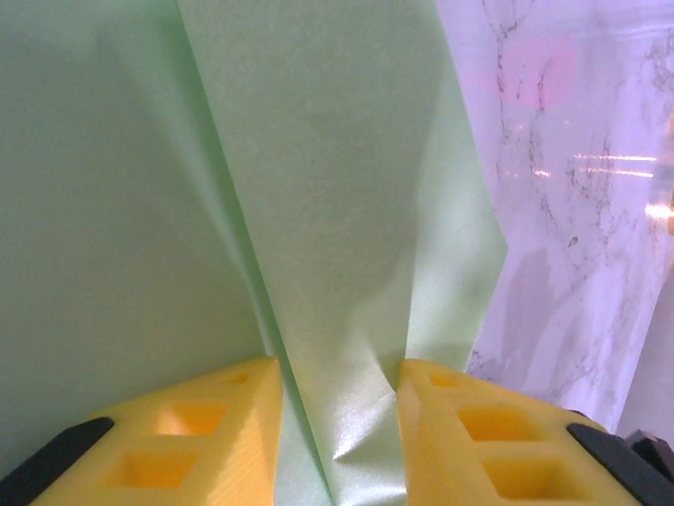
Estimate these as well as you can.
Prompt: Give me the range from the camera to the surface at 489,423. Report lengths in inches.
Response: Roughly 2.8 inches

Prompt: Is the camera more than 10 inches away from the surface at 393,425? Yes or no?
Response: No

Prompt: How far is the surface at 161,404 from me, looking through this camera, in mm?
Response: Roughly 69 millimetres

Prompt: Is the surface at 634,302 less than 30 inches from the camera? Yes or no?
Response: Yes

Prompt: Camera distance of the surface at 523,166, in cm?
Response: Roughly 16.2 centimetres

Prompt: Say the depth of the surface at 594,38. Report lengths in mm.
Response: Roughly 184 millimetres

